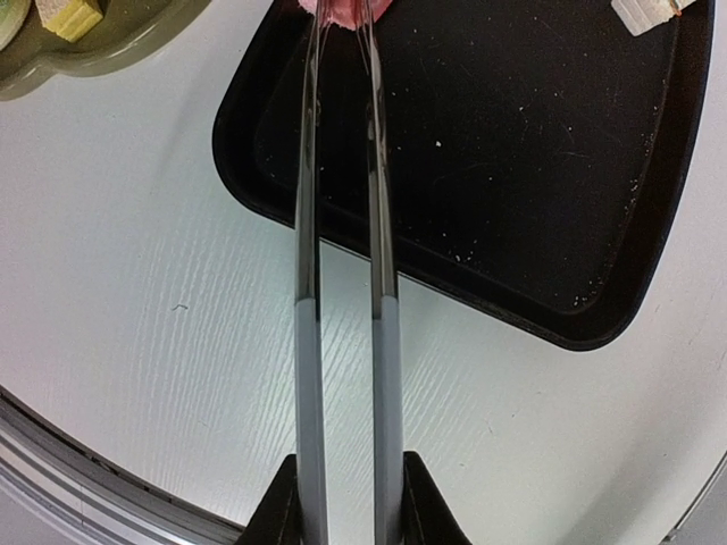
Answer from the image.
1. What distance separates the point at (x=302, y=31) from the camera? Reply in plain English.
From the viewpoint of this photo, the point at (x=302, y=31) is 17.7 centimeters away.
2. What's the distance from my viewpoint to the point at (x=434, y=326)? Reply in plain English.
The point at (x=434, y=326) lies at roughly 20.4 centimeters from the camera.
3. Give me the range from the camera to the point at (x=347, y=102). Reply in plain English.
The point at (x=347, y=102) appears at a camera distance of 18.5 centimeters.
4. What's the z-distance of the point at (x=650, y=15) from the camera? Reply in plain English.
The depth of the point at (x=650, y=15) is 14.6 centimeters.
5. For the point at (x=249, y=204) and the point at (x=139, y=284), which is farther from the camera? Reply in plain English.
Comparing the point at (x=139, y=284) and the point at (x=249, y=204), the more distant object is the point at (x=139, y=284).
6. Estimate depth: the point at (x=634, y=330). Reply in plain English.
The distance from the camera to the point at (x=634, y=330) is 20.3 centimeters.
